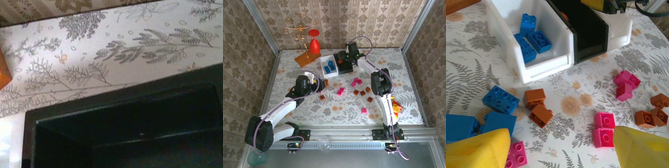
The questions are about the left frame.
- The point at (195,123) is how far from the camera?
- about 164 millimetres
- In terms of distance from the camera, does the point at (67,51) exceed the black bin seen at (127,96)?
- yes
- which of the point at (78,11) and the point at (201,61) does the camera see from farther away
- the point at (78,11)
